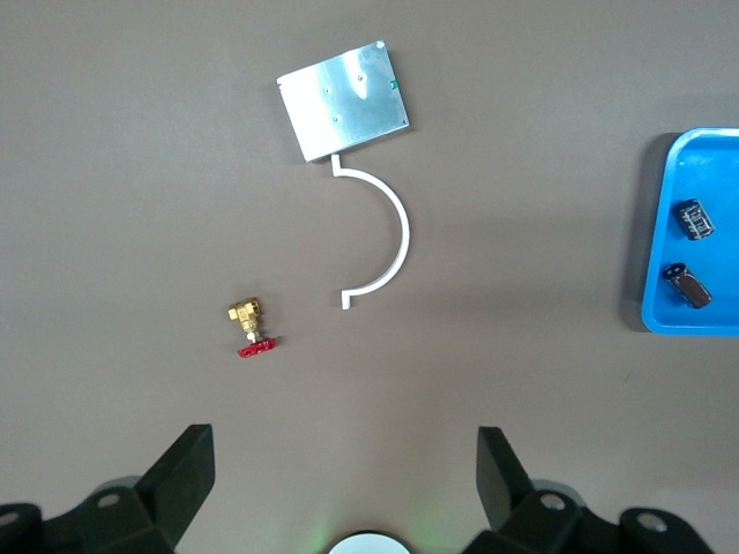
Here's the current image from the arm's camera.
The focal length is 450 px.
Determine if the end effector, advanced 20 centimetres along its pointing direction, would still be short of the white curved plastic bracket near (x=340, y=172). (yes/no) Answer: yes
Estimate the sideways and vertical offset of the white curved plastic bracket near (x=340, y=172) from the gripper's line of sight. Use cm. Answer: left by 3.1 centimetres, up by 16.2 centimetres
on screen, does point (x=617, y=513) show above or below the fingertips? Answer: below
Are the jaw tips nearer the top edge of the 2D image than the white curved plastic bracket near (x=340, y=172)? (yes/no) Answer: no
